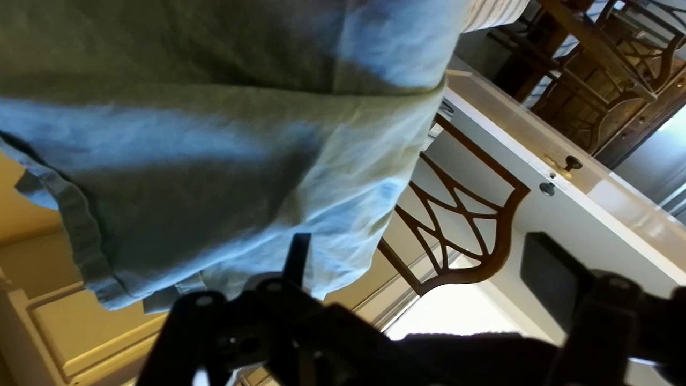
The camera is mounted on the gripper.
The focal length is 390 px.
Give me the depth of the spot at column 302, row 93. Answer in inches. 5.2in.
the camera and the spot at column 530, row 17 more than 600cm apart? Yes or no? No.
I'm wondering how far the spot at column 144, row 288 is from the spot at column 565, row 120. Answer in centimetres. 306.3cm.
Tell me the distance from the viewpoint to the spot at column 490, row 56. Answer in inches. 107.7in.
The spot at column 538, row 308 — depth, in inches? 64.1in.
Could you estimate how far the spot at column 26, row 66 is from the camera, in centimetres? 12.4cm.
